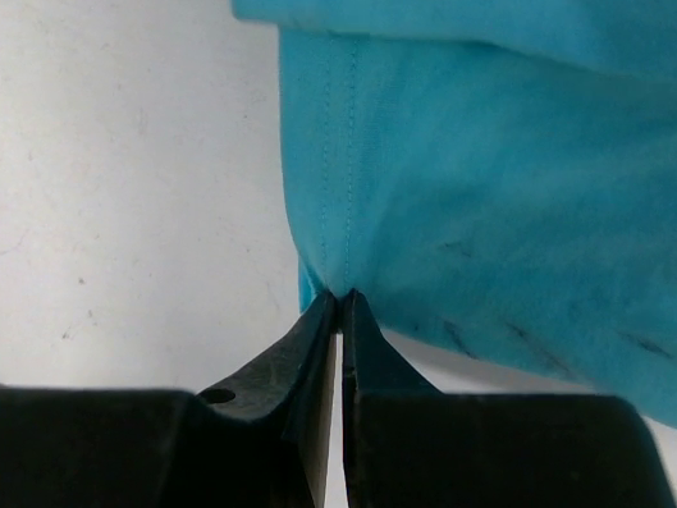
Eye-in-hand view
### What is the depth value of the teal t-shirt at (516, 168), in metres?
I'd say 0.112 m.

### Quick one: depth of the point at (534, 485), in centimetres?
The camera is 3.0 cm from the point at (534, 485).

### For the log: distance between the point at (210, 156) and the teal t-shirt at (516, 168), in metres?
roughly 0.085 m

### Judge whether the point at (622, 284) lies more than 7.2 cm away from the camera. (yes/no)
yes

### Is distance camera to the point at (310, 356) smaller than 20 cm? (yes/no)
yes

